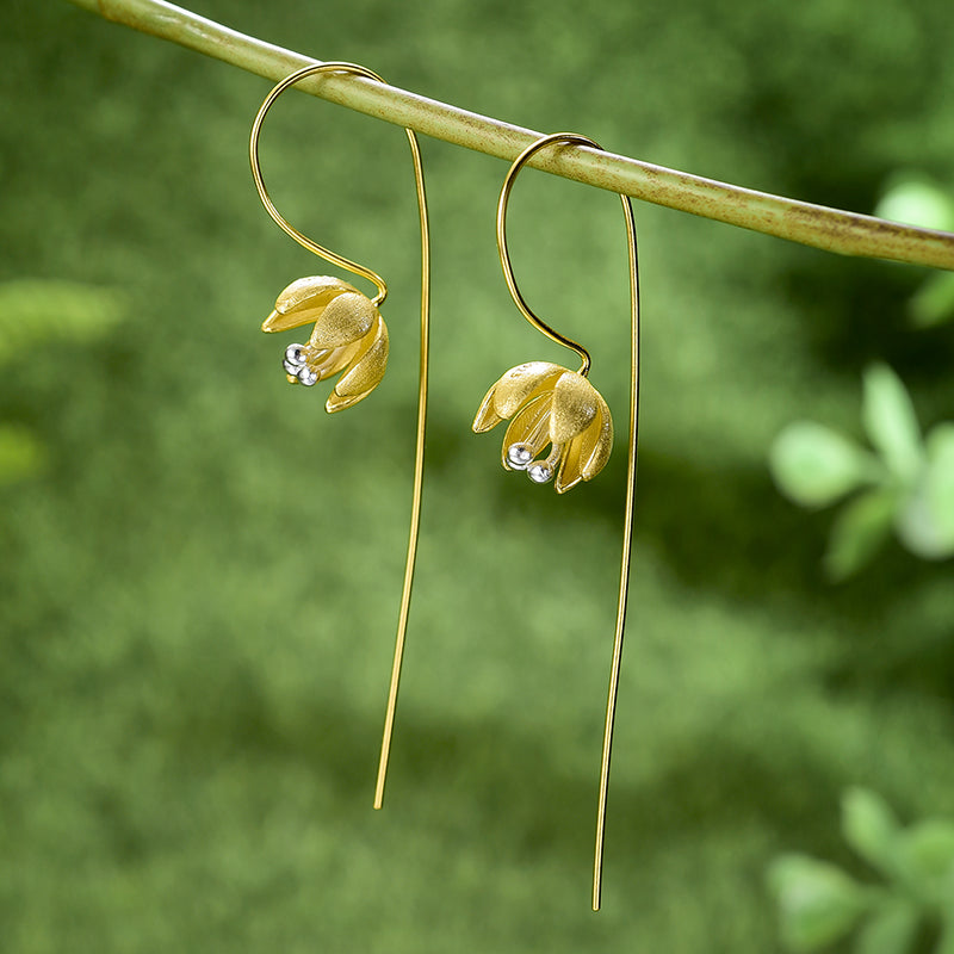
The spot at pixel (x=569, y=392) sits 4 inches from the camera.
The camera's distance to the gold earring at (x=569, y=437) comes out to 4 inches.
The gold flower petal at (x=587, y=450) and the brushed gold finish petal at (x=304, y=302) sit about 1 inch from each other.
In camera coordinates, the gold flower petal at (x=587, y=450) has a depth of 4 inches.
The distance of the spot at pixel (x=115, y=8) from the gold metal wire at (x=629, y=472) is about 2 inches.
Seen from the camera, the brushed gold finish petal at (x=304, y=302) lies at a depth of 5 inches.
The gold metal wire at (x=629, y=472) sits 4 inches from the camera.
